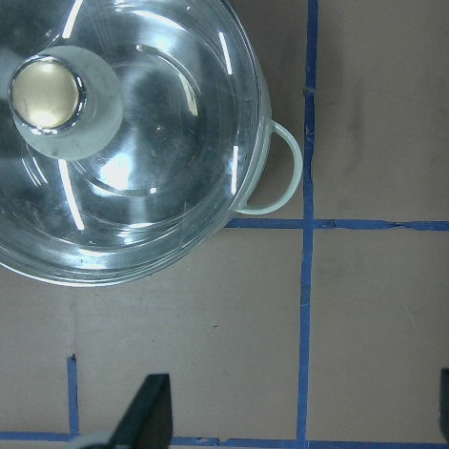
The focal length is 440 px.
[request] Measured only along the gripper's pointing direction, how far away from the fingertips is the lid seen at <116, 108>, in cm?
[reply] Around 12.8 cm
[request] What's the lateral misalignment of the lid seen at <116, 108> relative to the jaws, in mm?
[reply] Left by 107 mm
